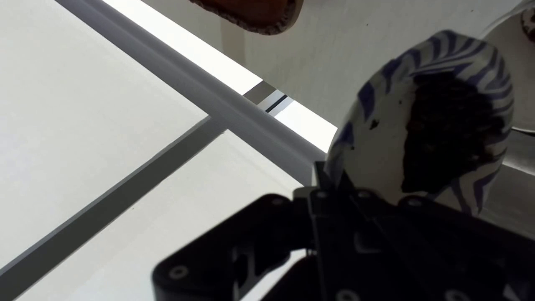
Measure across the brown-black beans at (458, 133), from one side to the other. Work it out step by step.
Real span ≈ 5.4 cm
Edge pixels: (407, 130), (504, 137)
Span in the image = √((504 − 407)² + (137 − 130)²) = 97 px
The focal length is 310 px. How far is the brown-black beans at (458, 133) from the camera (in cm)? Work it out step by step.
Distance from the camera = focal length × real span / span in the image = 310 × 5.4 / 97 = 17.3 cm
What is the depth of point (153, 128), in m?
0.620
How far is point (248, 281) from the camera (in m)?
0.104
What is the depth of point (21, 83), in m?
0.637
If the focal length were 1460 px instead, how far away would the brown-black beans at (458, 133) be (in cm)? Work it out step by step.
Distance from the camera = focal length × real span / span in the image = 1460 × 5.4 / 97 = 81.3 cm
